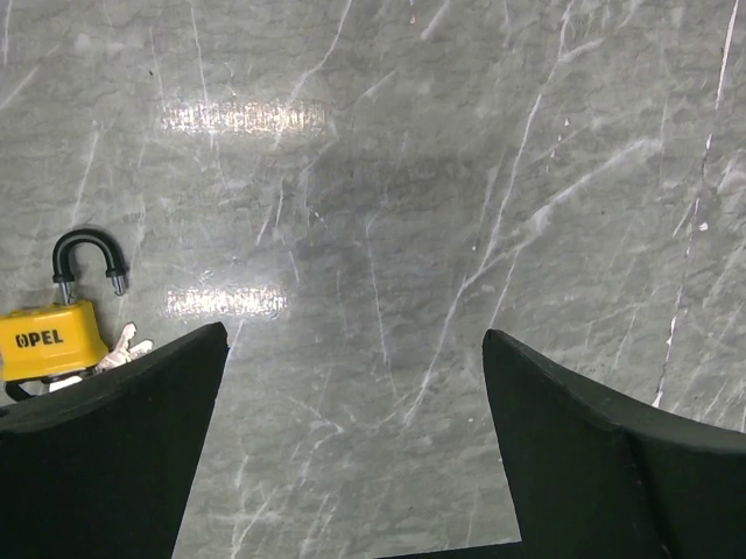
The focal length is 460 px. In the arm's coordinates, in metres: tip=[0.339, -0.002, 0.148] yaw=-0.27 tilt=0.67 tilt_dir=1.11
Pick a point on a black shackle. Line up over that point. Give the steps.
Black shackle: at (63, 276)
Where the gripper would land: (331, 260)
Gap right in the image: about -0.149 m
Gap up in the image: about -0.004 m
Image right, in the arm's axes = (cos(yaw), sin(yaw)) = (cos(-0.27), sin(-0.27)) = (0.964, -0.267)
Image up, in the arm's axes = (-sin(yaw), cos(yaw)) = (0.267, 0.964)
Move = gap right * image right + gap up * image up = -0.149 * (0.964, -0.267) + (-0.004) * (0.267, 0.964) = (-0.145, 0.036) m
Goal = tip + move = (0.339, -0.002) + (-0.145, 0.036) = (0.194, 0.034) m
Length of the move = sqrt((-0.145)^2 + 0.036^2) = 0.149 m
Lined up before moving (within 0.02 m)? 0.149 >= 0.02, so no
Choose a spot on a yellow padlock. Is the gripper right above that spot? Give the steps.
Yellow padlock: at (53, 340)
Where the gripper would land: (331, 260)
Gap right in the image: about -0.153 m
Gap up in the image: about -0.037 m
Image right, in the arm's axes = (cos(yaw), sin(yaw)) = (cos(-0.27), sin(-0.27)) = (0.964, -0.267)
Image up, in the arm's axes = (-sin(yaw), cos(yaw)) = (0.267, 0.964)
Move = gap right * image right + gap up * image up = -0.153 * (0.964, -0.267) + (-0.037) * (0.267, 0.964) = (-0.157, 0.005) m
Goal = tip + move = (0.339, -0.002) + (-0.157, 0.005) = (0.182, 0.003) m
Length of the move = sqrt((-0.157)^2 + 0.005^2) = 0.157 m
Lined up (within 0.02 m)? 0.157 >= 0.02, so no
